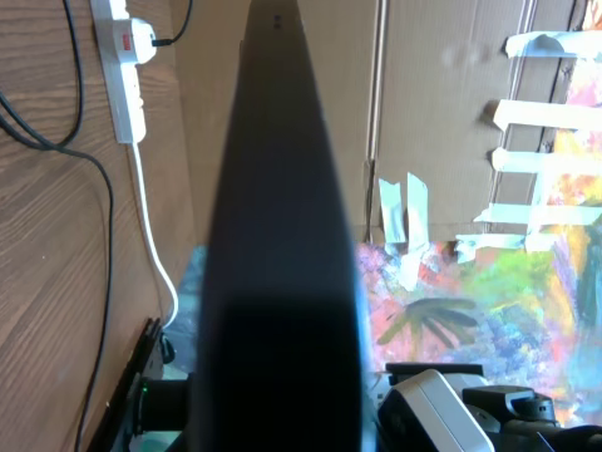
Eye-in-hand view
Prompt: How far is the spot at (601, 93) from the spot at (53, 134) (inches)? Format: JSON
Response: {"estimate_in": 43.7}

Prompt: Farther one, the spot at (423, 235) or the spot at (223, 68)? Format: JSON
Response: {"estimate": "spot at (423, 235)"}

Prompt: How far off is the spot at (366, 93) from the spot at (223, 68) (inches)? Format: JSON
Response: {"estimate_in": 12.7}

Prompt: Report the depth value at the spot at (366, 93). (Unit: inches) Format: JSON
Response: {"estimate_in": 36.4}

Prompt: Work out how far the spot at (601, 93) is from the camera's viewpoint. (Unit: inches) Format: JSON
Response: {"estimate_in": 37.9}

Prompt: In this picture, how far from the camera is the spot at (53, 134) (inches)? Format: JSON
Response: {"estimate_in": 14.7}

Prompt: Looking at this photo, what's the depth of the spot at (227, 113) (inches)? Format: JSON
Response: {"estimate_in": 36.2}

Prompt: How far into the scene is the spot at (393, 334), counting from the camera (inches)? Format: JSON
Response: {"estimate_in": 47.4}

